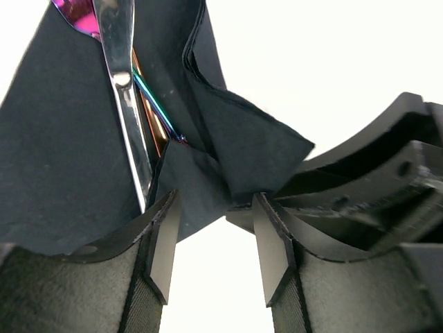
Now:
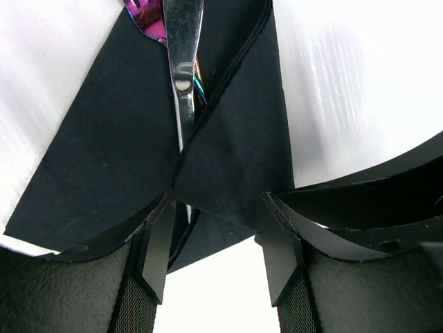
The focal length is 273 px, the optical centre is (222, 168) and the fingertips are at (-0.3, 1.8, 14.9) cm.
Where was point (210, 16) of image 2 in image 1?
[142, 10]
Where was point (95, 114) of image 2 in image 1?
[30, 114]
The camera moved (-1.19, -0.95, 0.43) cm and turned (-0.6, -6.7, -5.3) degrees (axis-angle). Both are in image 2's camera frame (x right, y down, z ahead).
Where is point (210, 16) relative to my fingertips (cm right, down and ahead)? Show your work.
In image 1: (142, 10)
Lens distortion: small
Without the rotation = (142, 10) rotated by (0.6, 6.7, 5.3) degrees = (190, 5)
Disparity in x = 190 - 210 = -20 px
Pixels from centre = 190 - 222 = -32 px
Depth = (focal length * move right - pixels from centre * move ahead) / disparity = (273 * (-1.19) - (-32) * 0.43) / (-20) = (-324.87 - (-13.76)) / (-20) = -311.11 / (-20) = 15.6 cm
Right of the camera = (x - centre x) * depth / focal length = (210 - 222) * 15.6 / 273 = -0.7 cm
Down from the camera = (y - centre y) * depth / focal length = (16 - 168) * 15.6 / 273 = -8.7 cm
From the fingertips = (right, down, depth) - fingertips = (-0.7, -8.7, 15.6) - (-0.3, 1.8, 14.9) = (-0.4, -10.5, 0.7) cm
Between the fingers? no
